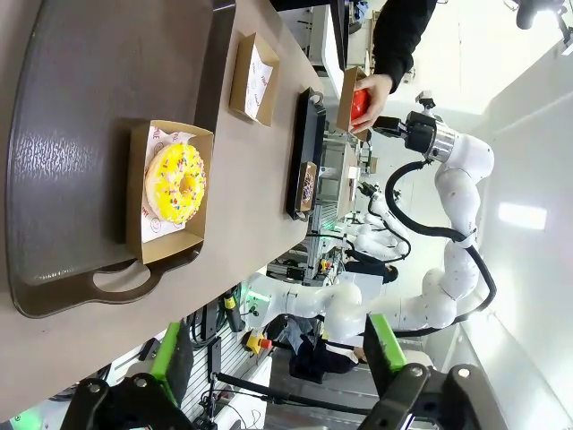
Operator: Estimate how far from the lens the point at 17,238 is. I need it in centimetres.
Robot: Approximately 19.1 cm.
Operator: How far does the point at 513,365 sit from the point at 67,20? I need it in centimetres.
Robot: Approximately 341.2 cm.
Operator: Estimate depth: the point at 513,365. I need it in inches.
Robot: Approximately 88.1 in.
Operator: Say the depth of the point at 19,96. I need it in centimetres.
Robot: Approximately 16.8 cm.
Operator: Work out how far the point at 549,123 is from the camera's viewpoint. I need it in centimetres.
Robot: Approximately 228.9 cm.
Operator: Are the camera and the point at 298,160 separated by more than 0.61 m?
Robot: Yes.
